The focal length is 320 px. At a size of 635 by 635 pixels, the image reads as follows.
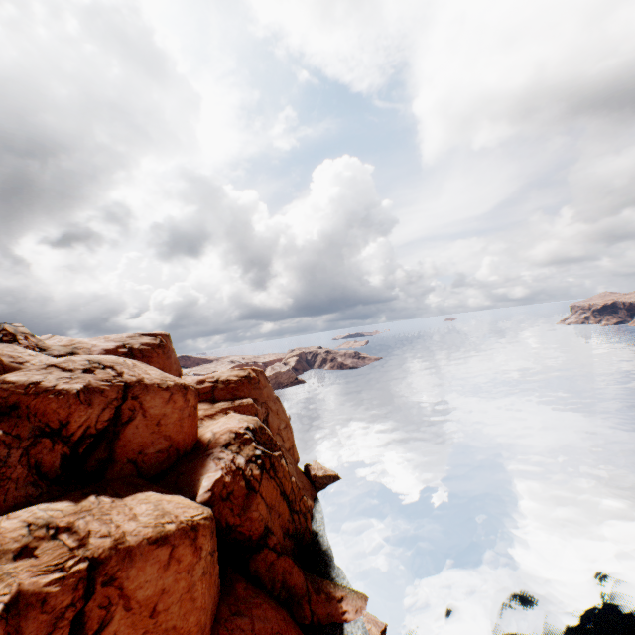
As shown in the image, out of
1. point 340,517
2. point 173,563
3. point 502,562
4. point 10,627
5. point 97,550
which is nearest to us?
point 10,627

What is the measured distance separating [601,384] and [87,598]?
4057 inches

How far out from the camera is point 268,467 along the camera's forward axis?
34.8 metres

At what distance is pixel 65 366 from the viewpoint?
29.7 metres

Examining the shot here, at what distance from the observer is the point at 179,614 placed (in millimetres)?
20500

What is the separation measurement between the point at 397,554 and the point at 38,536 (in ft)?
108

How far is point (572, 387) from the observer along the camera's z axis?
3135 inches

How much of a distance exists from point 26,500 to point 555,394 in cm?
9498

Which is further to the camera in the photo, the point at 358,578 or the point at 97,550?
the point at 358,578

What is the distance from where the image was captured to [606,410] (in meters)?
63.4

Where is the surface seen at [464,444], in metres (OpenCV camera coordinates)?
(27.02, 23.20, 58.22)

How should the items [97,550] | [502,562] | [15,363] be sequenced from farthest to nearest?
[502,562] > [15,363] > [97,550]

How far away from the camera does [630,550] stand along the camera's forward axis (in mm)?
31047

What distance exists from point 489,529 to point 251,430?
2974 cm

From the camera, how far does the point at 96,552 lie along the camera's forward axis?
742 inches

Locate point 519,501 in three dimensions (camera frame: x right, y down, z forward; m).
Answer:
(25.72, 23.44, 40.44)

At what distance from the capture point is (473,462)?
5134 cm

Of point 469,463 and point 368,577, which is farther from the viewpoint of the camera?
point 469,463

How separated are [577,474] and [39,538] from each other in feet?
193

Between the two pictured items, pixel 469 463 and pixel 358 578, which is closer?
pixel 358 578

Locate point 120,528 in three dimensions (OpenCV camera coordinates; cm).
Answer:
(-1278, 1369, 2061)

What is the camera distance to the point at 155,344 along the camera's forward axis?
41906 mm

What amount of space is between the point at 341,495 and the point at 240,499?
22.8 m
